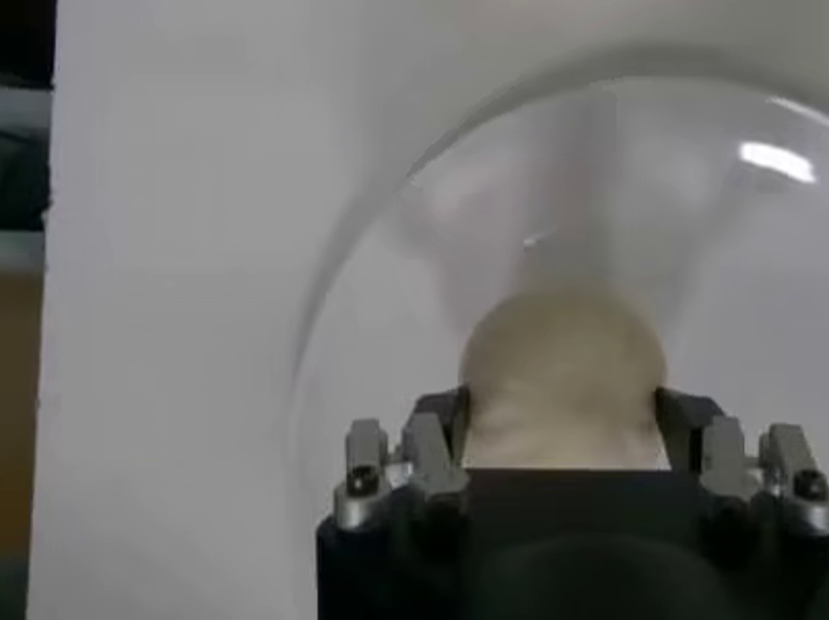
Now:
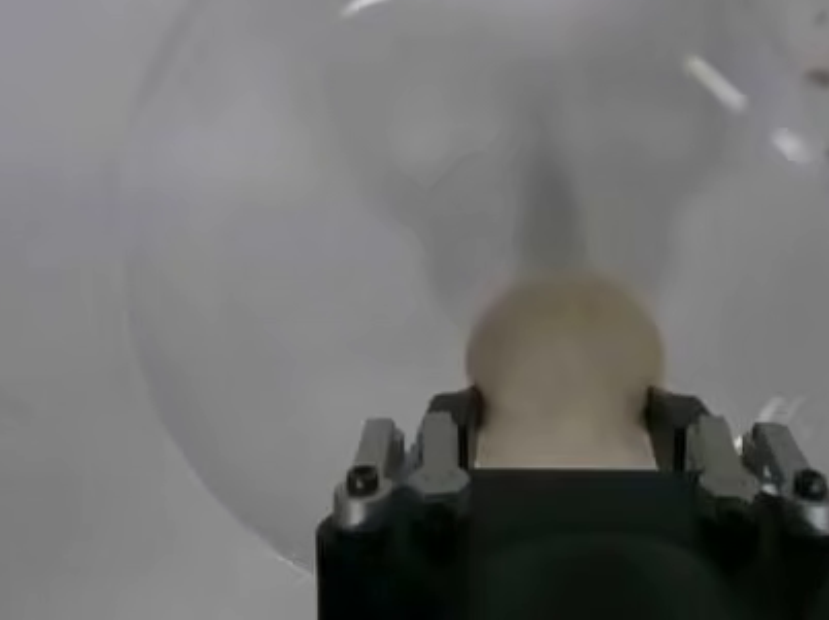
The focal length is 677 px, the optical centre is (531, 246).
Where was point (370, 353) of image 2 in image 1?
hidden
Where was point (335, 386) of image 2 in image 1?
hidden
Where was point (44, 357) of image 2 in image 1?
[205, 530]
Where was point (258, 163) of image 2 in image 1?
[421, 358]
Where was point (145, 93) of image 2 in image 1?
[317, 281]
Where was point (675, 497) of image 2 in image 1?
on the gripper
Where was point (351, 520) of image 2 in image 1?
on the gripper
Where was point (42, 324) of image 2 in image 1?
[206, 498]
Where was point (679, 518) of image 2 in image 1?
on the gripper
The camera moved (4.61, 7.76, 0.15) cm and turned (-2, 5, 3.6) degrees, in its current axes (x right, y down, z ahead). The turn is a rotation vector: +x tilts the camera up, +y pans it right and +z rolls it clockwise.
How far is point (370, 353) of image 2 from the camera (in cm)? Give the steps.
Same point in image 1: hidden, so can't triangulate
Depth ~ 29.9 cm
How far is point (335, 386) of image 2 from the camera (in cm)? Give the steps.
Same point in image 1: hidden, so can't triangulate
Depth ~ 29.7 cm
